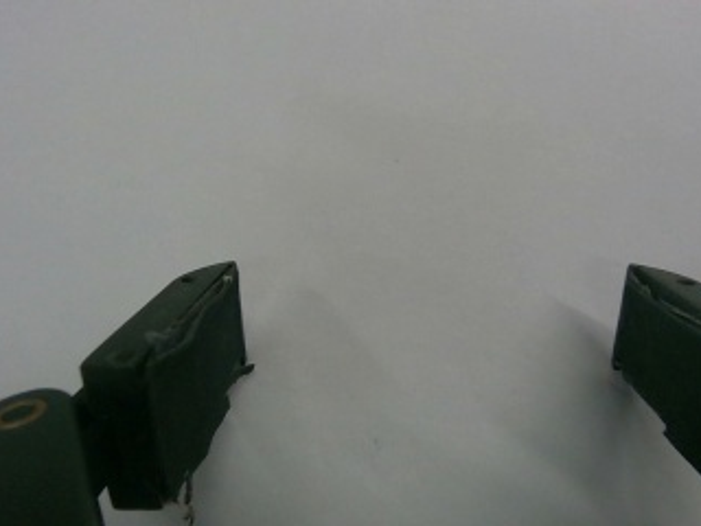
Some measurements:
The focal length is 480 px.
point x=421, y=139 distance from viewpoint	13 cm
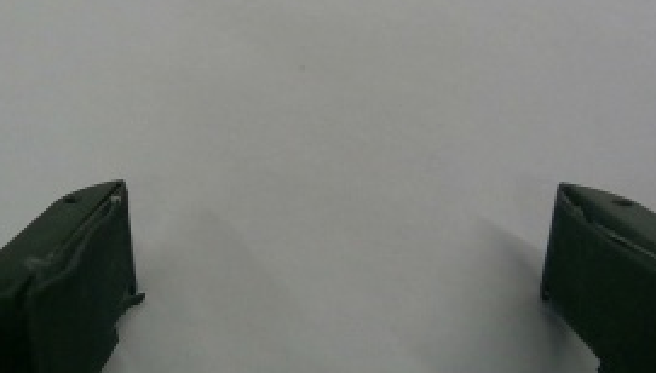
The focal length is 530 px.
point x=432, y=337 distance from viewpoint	10 cm
